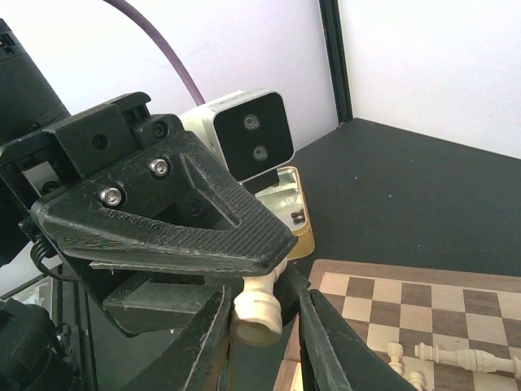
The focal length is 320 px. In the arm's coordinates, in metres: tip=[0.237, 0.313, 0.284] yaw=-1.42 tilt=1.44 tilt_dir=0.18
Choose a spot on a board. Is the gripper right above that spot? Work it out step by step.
Board: at (405, 305)
Going straight down, the gripper lands at: (266, 307)
Gap right in the picture ~ 0.095 m
Gap up in the picture ~ 0.166 m
Picture right, in the arm's axes = (cos(yaw), sin(yaw)) = (cos(-1.42), sin(-1.42)) = (0.150, -0.989)
Picture up, in the arm's axes = (-sin(yaw), cos(yaw)) = (0.989, 0.150)
Move = gap right * picture right + gap up * picture up = 0.095 * (0.150, -0.989) + 0.166 * (0.989, 0.150) = (0.178, -0.069) m
Target = tip + move = (0.237, 0.313) + (0.178, -0.069) = (0.415, 0.244) m
Distance to move = sqrt(0.178**2 + (-0.069)**2) = 0.191 m
Lined up (within 0.02 m)? 0.191 >= 0.02, so no
